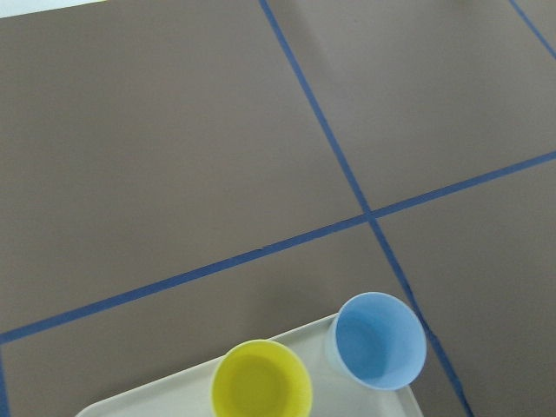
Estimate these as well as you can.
For this photo, is the point at (224,36) or the point at (455,356) closer to the camera? Reply in plain English.
That would be the point at (455,356).
For this photo, is the point at (129,138) or the point at (390,80) closer to the camera? Reply in plain English.
That would be the point at (129,138).
For this photo, is the point at (3,281) or the point at (486,268) closer to the camera? Reply in plain English.
That would be the point at (3,281).
